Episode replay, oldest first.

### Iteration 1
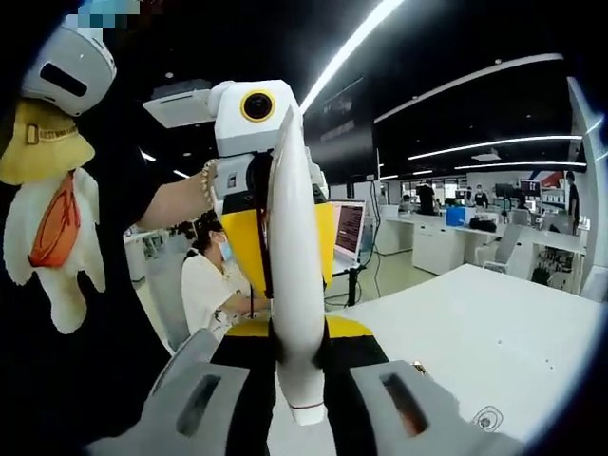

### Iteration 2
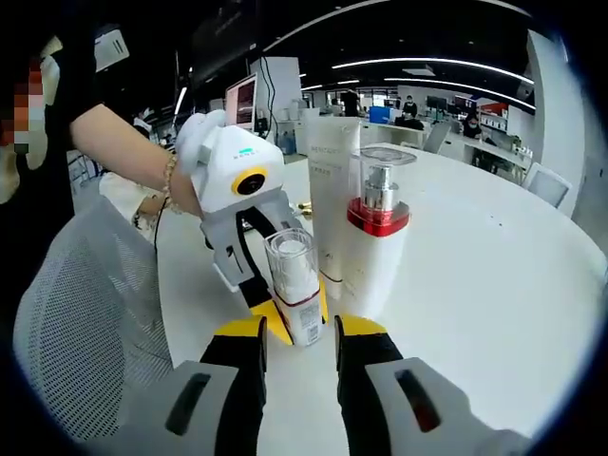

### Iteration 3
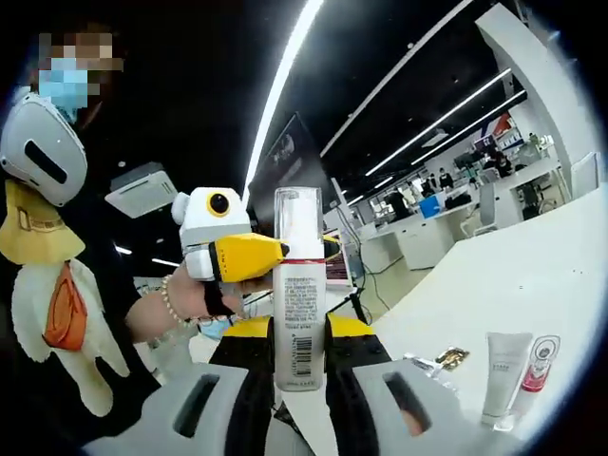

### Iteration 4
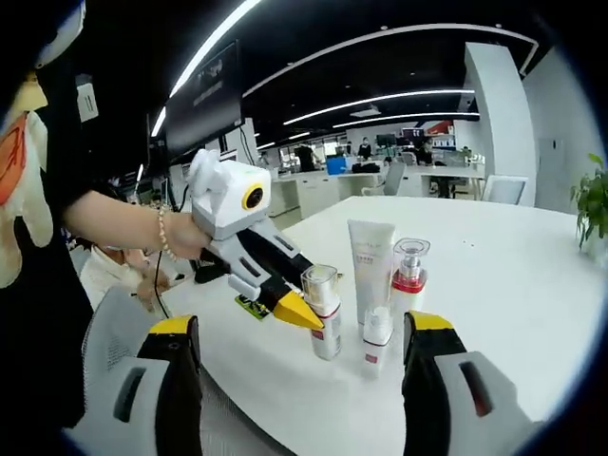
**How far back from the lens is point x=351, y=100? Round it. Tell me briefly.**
424 cm or so.

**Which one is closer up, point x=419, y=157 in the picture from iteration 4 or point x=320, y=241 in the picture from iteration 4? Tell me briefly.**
Pretty sure it's point x=320, y=241 in the picture from iteration 4.

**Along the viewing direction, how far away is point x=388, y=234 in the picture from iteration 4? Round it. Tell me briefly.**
Close to 21 cm.

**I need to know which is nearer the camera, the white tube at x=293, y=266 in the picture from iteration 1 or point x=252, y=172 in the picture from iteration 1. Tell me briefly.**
Pretty sure it's the white tube at x=293, y=266 in the picture from iteration 1.

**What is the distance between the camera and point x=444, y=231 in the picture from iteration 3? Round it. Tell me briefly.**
About 221 cm.

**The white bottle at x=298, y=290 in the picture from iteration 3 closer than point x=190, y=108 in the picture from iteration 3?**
Yep

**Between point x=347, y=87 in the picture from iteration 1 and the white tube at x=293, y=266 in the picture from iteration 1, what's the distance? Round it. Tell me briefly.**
roughly 71 cm

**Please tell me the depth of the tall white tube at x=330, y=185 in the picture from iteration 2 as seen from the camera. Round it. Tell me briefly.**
16 cm.

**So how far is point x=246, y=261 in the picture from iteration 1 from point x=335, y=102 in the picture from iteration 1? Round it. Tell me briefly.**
About 74 cm apart.

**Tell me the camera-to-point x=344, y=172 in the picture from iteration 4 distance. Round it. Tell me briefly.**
288 cm.

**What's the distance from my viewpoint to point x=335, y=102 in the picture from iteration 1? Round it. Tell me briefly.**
Around 63 cm.

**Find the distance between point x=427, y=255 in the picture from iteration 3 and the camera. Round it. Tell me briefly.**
Maybe 246 cm.

